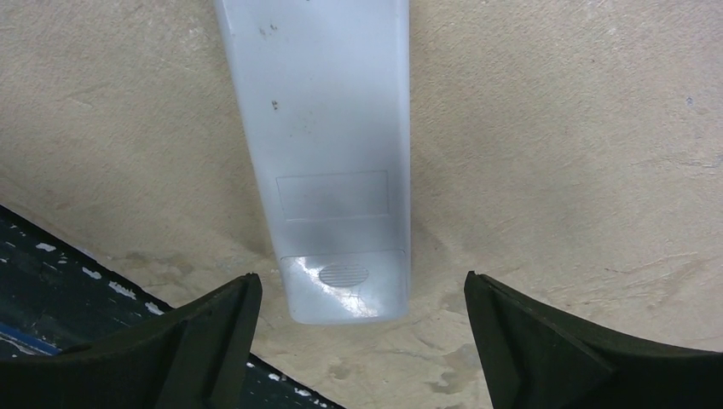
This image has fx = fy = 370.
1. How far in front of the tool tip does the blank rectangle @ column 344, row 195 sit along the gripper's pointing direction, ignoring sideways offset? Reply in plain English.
Projected onto the approach axis, the distance from the fingertips to the blank rectangle @ column 344, row 195 comes to 10 mm.
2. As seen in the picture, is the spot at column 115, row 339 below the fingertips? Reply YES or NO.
YES.
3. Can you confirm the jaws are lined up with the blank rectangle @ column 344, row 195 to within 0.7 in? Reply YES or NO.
NO.
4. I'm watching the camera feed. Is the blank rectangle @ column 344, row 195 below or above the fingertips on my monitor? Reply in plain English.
The blank rectangle @ column 344, row 195 appears above the fingertips in the image.
